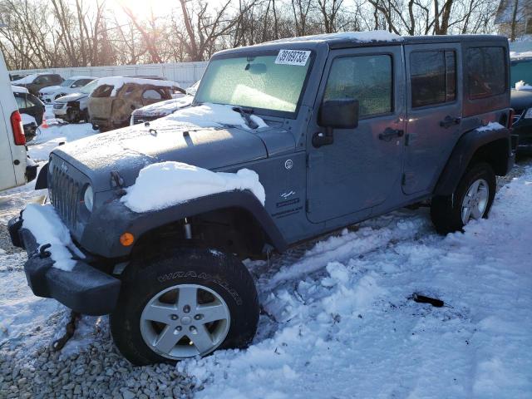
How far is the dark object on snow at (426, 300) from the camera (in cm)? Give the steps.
Opposite edges: (411, 296), (444, 305)
True span: about 25.7 cm
Span in pixels = sqrt((444 - 411)^2 + (305 - 296)^2) = 34 px
Focal length: about 440 px
Distance = focal length * true span / span in pixels = 440 * 25.7 / 34 = 332.6 cm
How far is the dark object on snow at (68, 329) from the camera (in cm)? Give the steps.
Opposite edges: (78, 312), (55, 352)
True span: about 31.2 cm
Span in pixels = sqrt((78 - 55)^2 + (352 - 312)^2) = 46 px
Distance = focal length * true span / span in pixels = 440 * 31.2 / 46 = 298.4 cm
